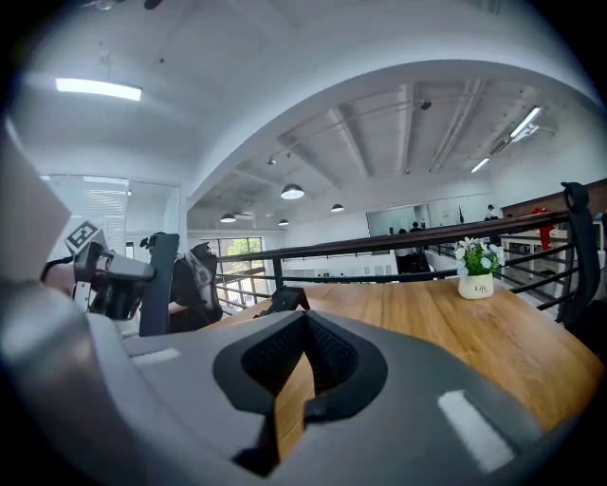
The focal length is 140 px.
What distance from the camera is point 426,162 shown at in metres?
3.877

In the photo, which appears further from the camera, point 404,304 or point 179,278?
point 179,278

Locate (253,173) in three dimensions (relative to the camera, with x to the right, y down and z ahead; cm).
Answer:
(-163.9, -208.8, 406.9)

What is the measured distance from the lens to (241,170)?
3.765 meters

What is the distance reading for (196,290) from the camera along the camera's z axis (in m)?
1.092

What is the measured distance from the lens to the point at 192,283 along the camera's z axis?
106.3cm

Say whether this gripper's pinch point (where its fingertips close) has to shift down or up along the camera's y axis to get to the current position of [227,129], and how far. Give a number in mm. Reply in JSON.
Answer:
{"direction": "up", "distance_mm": 1596}

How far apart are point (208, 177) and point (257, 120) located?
3.955 ft

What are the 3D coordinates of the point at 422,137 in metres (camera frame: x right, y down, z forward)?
(3.094, -2.760, 2.698)

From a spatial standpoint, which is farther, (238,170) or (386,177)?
(386,177)

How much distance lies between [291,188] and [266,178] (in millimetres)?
1991

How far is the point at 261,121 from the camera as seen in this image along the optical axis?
1.145 metres

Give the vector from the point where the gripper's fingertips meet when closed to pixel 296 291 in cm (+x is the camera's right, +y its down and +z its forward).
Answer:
(-2.8, 12.3, 36.8)

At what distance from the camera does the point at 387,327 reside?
1.058 ft

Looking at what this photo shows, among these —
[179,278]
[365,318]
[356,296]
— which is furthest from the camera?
[179,278]

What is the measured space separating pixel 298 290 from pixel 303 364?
24.5cm

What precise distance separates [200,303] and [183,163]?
277.2 centimetres

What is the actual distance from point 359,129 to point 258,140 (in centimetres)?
294.6

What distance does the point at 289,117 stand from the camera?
1055 millimetres

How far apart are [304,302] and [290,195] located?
295.7 centimetres

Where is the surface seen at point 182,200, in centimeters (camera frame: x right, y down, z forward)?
(-235.5, -75.6, 217.8)

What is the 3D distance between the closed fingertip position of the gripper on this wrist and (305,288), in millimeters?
717

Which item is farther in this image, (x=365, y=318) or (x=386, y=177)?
(x=386, y=177)

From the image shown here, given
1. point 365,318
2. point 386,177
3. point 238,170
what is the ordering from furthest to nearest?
point 386,177
point 238,170
point 365,318

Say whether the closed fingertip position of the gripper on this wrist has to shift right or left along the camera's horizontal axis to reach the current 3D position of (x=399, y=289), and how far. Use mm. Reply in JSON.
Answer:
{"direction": "right", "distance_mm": 412}

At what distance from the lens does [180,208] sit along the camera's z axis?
2151 mm

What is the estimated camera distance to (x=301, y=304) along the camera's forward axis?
1.590 feet
